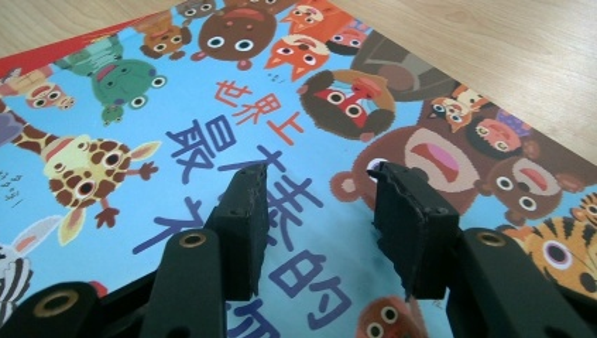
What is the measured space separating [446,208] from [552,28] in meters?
0.204

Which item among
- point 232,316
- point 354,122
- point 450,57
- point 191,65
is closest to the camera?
point 232,316

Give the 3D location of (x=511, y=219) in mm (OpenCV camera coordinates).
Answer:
(76, 18, 109)

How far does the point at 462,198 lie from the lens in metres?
0.114

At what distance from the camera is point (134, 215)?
0.373 ft

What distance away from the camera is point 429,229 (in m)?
0.067

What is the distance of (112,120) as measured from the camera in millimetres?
138

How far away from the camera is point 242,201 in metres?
0.073

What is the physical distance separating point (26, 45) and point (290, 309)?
0.794 ft

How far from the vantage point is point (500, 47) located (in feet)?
0.613

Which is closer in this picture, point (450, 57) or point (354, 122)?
point (354, 122)

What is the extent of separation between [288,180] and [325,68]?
0.065 m

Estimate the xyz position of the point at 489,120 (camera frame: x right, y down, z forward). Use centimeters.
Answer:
(8.2, -2.1, 13.2)

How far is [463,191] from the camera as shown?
0.115 metres

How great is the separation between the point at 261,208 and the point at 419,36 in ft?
0.558

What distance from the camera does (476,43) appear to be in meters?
0.190

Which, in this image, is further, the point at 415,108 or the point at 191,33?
the point at 191,33

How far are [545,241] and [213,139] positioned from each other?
0.424 feet

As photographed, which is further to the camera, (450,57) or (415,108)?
(450,57)

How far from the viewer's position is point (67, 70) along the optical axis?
15.7 cm

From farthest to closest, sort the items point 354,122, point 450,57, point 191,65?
point 450,57
point 191,65
point 354,122

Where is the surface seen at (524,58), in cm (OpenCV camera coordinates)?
(13.4, -6.5, 18.1)

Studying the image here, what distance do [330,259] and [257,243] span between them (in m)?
0.036
